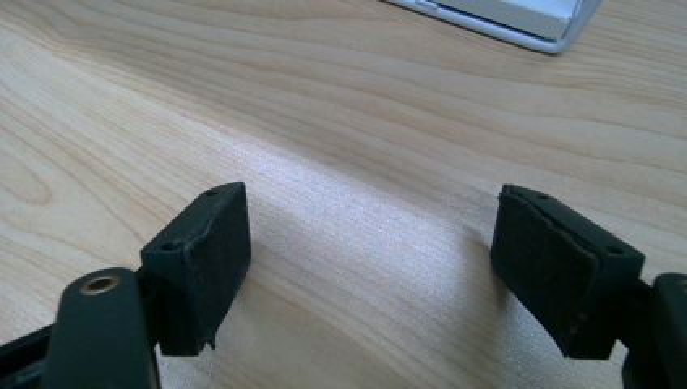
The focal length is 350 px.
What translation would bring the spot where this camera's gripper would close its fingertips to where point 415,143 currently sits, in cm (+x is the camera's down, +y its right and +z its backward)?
(-2.4, 1.7, -1.1)

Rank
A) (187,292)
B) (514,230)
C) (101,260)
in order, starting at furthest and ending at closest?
(101,260) → (514,230) → (187,292)

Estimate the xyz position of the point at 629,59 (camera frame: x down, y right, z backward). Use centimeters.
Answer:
(-5.5, 11.8, -14.4)

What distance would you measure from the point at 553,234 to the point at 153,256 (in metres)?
0.076

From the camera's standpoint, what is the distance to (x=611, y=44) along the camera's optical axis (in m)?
0.148

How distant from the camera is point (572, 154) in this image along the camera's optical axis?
4.79 inches

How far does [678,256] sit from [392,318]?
0.088 meters

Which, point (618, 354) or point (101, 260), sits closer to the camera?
point (618, 354)

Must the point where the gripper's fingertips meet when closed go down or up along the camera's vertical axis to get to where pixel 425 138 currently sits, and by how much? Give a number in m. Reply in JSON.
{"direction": "up", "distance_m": 0.026}

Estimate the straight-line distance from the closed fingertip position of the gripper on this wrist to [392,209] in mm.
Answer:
7

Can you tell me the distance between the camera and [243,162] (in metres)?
0.119

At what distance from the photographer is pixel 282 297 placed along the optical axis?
0.099 metres

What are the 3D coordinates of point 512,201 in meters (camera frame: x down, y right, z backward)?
(0.002, 0.040, -0.083)

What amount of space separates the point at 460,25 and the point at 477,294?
0.113 meters

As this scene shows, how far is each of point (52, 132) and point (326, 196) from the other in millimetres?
102

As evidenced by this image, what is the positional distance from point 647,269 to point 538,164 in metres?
0.043

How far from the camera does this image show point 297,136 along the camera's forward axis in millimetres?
125

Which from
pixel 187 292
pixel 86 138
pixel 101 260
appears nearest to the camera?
pixel 187 292

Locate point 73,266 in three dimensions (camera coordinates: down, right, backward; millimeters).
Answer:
(21, -79, -102)

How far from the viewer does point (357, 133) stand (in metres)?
0.125

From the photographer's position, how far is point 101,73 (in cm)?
13.9

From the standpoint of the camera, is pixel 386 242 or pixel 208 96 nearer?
pixel 386 242

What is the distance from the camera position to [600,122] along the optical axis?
5.05 inches

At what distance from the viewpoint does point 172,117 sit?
0.128 meters

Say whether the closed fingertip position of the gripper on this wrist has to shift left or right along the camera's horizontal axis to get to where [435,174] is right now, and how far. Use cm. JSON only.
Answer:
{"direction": "right", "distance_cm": 2.2}

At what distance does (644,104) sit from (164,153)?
0.177 meters

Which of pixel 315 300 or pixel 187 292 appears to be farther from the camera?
pixel 315 300
